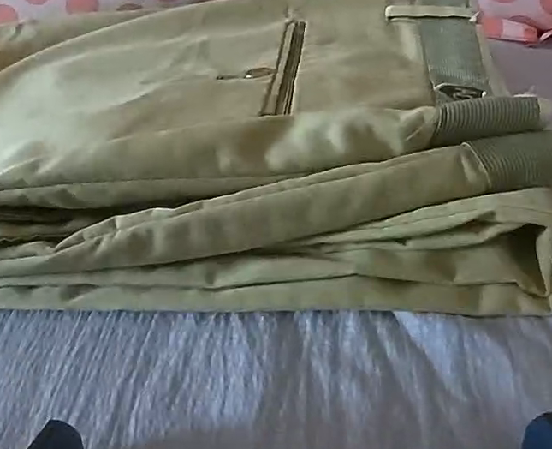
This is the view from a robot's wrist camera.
- depth from camera for the spot at <11, 389>
- 128 millimetres
- Measure how far the spot at <3, 96> and the spot at <424, 86> are from each other.
- 212 millimetres
- When you look at this photo, can you tell me which of the two, the spot at <170, 364> or the spot at <424, 86>, is positioned farther away from the camera that took it?
- the spot at <424, 86>
